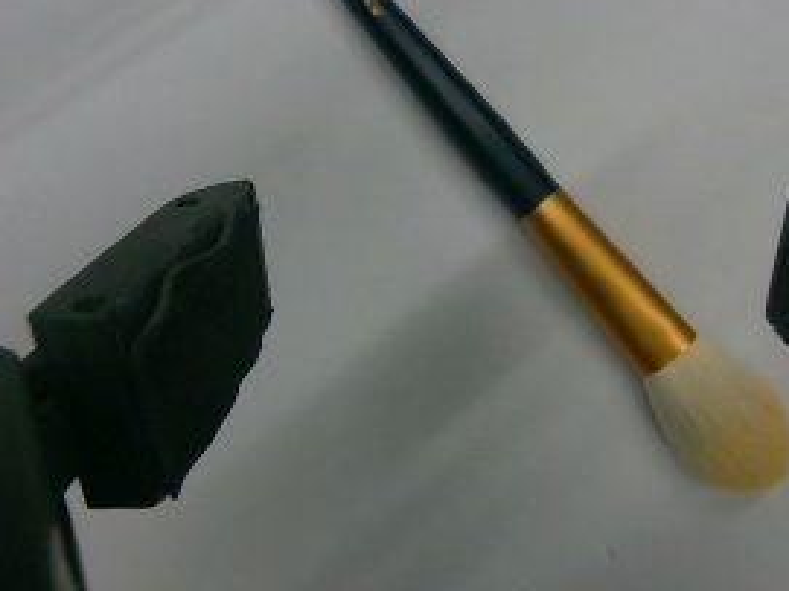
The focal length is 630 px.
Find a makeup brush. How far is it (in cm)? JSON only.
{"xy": [720, 411], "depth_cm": 15.2}
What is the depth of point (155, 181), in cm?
15.4
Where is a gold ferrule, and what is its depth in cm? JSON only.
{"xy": [650, 336], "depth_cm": 15.1}
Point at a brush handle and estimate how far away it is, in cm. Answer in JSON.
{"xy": [502, 158], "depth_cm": 15.6}
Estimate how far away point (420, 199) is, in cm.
15.7
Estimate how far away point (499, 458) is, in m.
0.15
